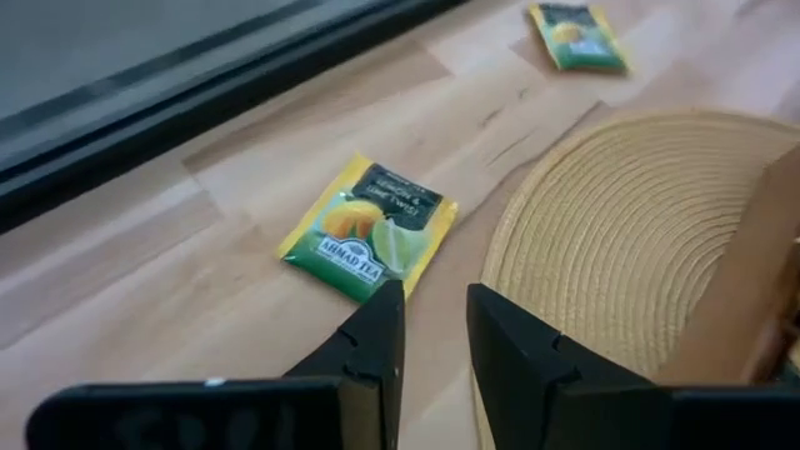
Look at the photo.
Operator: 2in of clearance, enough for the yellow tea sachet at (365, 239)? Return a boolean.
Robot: false
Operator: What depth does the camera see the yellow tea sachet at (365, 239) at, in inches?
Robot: 7.9in
